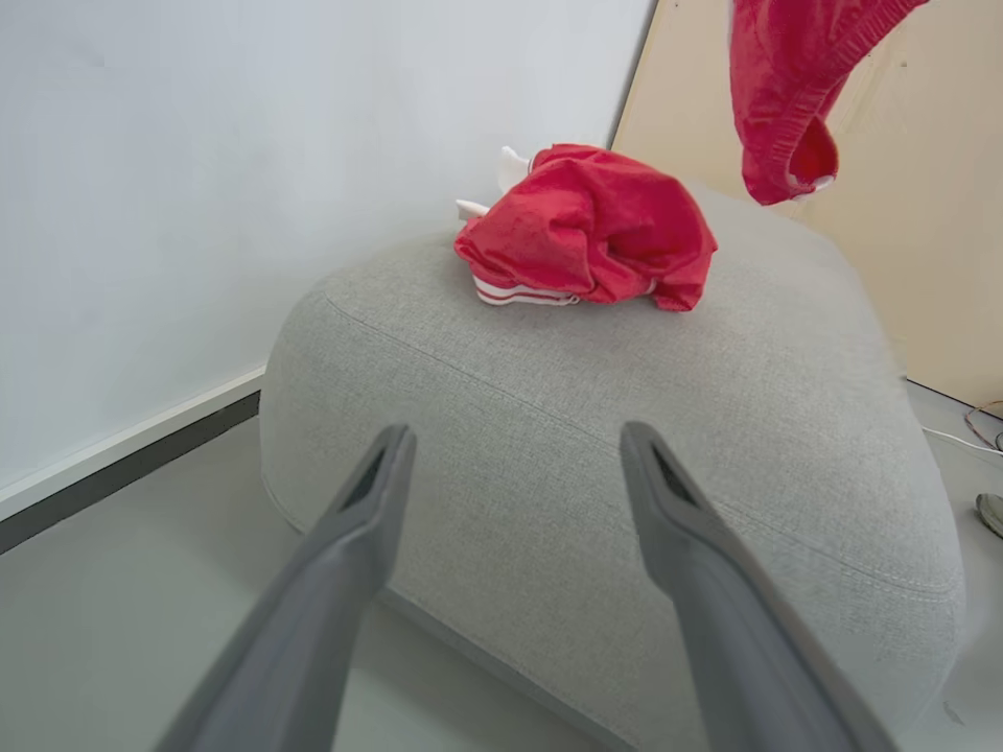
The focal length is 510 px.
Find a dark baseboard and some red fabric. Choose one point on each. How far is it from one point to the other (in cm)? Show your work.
Dark baseboard: pixel (57, 510), depth ≈ 52.1 cm
Red fabric: pixel (596, 231), depth ≈ 37.2 cm
Difference across the image ≈ 59.4 cm
Depth difference = 52.1 - 37.2 = 14.9 cm
Straight-line distance = √(difference across the image² + depth difference²) = √(59.4² + 14.9²) = 61.2 cm
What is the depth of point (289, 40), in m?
0.52
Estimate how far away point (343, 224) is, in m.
0.72
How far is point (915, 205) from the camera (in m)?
1.25
